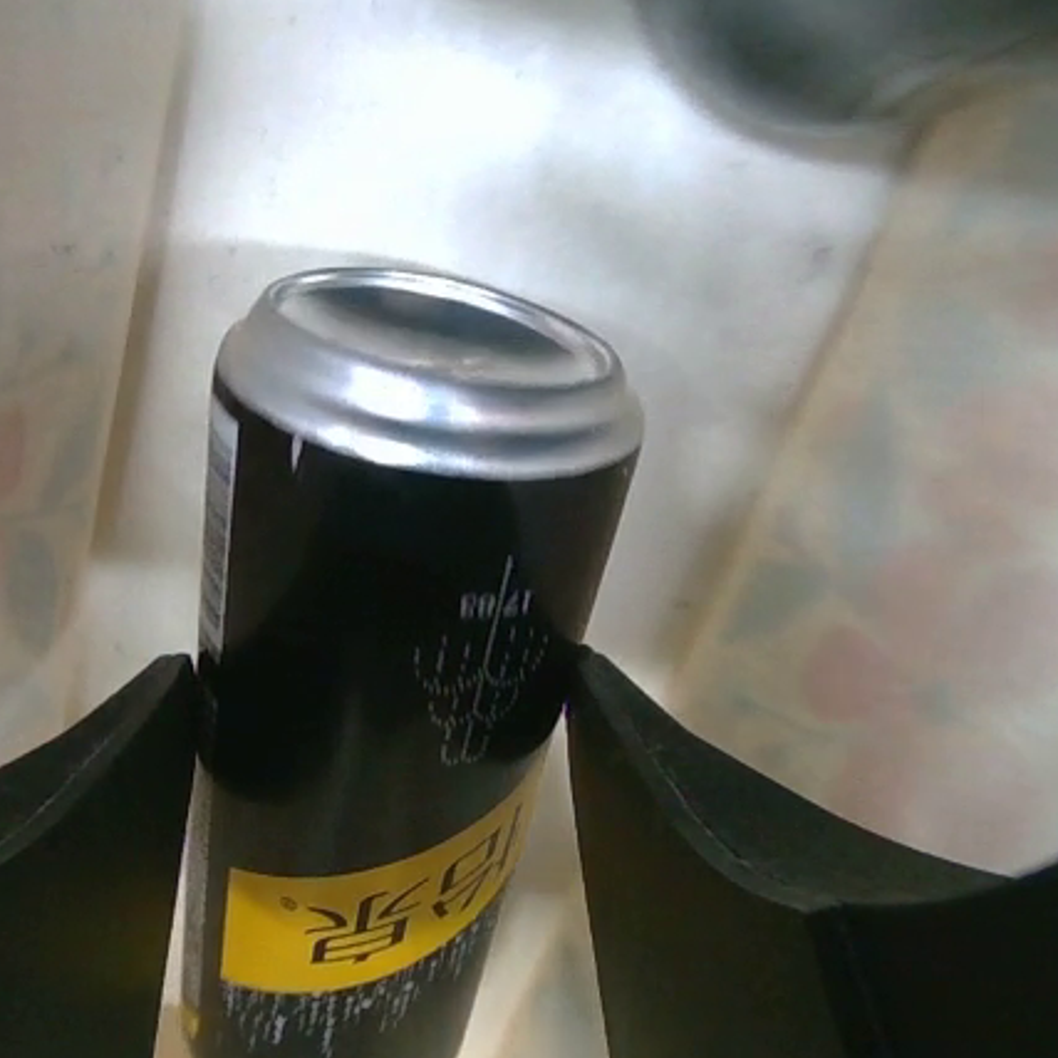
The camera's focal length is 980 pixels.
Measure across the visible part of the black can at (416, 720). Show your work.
Physical span ≈ 4.9 cm
Edges: (200, 659), (541, 756)
Apparent span = √((541 − 200)² + (756 − 659)²) = 355 px
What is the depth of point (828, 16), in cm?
10.4
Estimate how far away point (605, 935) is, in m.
0.115
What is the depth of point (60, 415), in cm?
15.6
